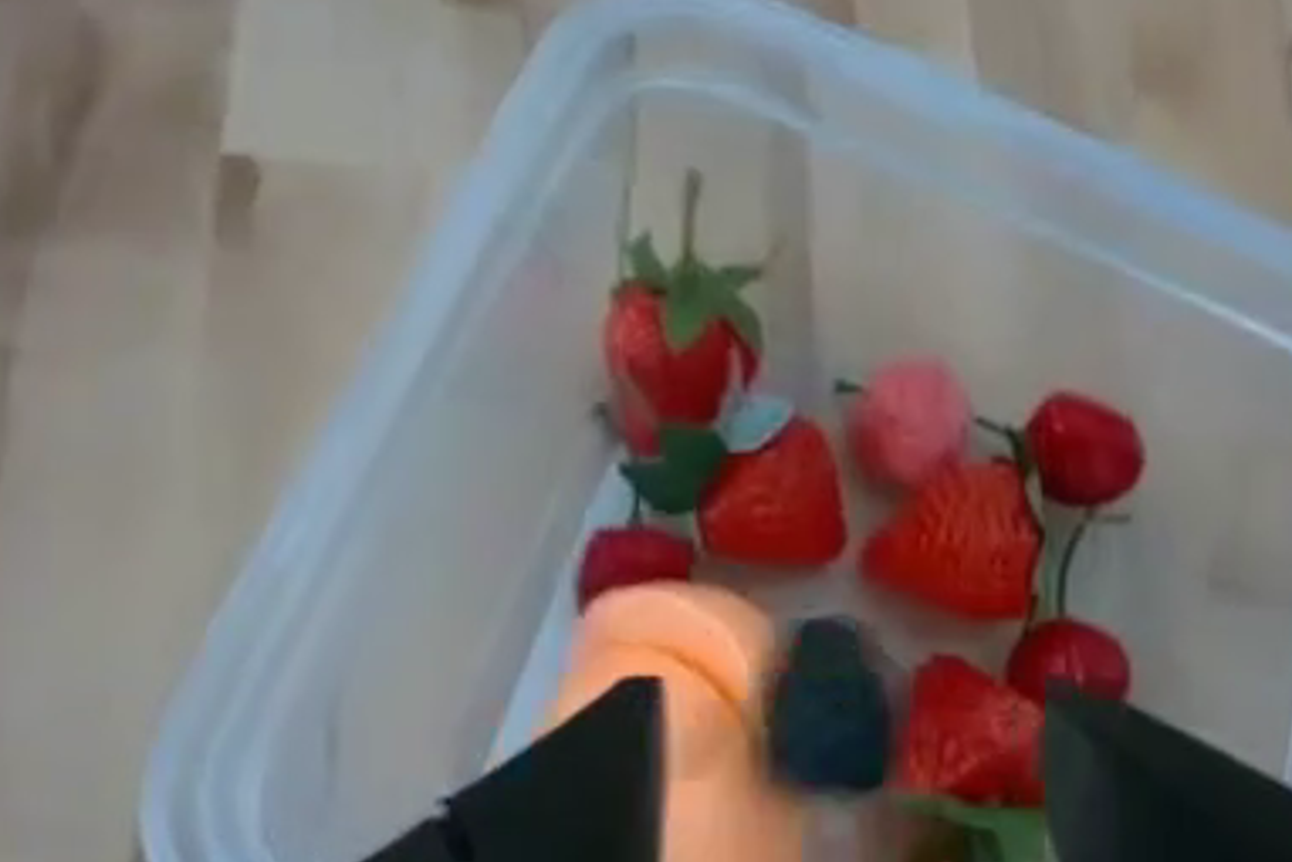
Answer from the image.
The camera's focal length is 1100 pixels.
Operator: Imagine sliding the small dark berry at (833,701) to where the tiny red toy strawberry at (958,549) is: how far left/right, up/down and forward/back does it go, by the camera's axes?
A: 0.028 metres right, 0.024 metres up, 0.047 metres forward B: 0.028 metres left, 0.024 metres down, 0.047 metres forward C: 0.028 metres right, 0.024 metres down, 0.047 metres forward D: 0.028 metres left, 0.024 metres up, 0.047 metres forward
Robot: A
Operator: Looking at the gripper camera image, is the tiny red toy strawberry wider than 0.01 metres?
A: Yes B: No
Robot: A
